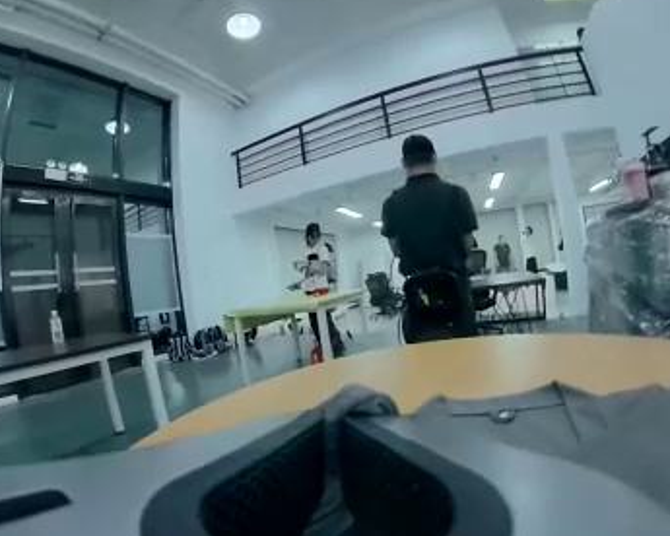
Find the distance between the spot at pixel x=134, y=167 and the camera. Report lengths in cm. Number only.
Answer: 403.8
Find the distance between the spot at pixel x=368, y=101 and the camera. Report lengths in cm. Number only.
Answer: 428.5
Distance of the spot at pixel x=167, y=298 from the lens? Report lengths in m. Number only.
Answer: 4.331
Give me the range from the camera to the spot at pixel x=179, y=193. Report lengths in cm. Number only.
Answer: 439.3
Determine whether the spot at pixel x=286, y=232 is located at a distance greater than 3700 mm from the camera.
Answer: yes
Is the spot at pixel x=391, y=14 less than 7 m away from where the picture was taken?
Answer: yes
